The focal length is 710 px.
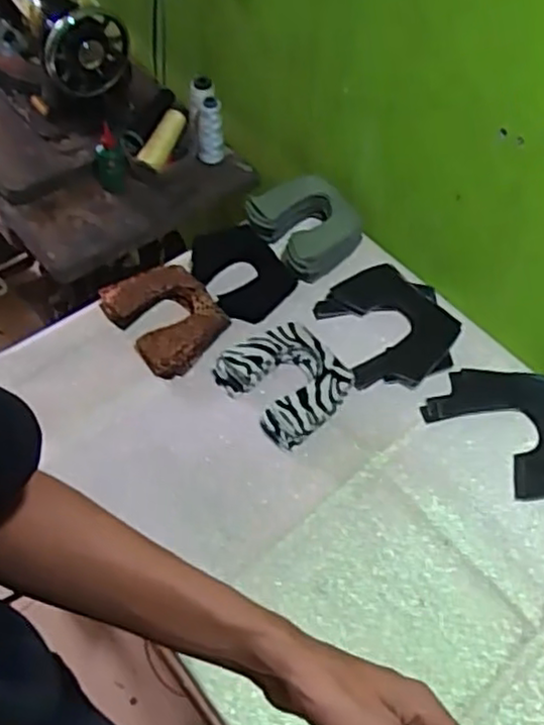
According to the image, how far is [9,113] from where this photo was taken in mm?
1169

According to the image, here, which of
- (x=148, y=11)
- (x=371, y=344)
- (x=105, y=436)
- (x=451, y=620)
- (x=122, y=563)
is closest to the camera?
(x=122, y=563)

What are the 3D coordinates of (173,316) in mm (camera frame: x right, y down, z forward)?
(-135, -63, 972)

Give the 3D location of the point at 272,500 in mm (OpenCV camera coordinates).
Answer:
(0, 163, 849)

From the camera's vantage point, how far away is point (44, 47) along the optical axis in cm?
101.8

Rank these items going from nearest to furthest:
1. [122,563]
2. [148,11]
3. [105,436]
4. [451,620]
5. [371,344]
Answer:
1. [122,563]
2. [451,620]
3. [105,436]
4. [371,344]
5. [148,11]

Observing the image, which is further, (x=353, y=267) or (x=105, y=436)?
(x=353, y=267)

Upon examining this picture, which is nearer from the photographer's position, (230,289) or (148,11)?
(230,289)

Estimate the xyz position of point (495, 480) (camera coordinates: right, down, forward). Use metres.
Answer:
(0.277, 0.146, 0.883)

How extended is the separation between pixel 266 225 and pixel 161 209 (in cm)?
21.7

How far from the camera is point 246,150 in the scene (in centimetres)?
119.3

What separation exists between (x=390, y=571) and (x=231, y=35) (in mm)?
811

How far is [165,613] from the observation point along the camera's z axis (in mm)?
451

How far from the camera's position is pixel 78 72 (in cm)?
104.9

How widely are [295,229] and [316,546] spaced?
1.609ft

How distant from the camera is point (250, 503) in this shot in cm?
84.6

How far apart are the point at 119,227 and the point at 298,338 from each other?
0.36 metres

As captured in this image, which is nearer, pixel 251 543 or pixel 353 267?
pixel 251 543

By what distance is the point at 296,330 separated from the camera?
95.7cm

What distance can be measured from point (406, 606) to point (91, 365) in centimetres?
49.1

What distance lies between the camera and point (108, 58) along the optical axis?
3.520 ft

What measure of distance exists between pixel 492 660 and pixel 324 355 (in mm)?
405

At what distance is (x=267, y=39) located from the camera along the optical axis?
3.354 feet
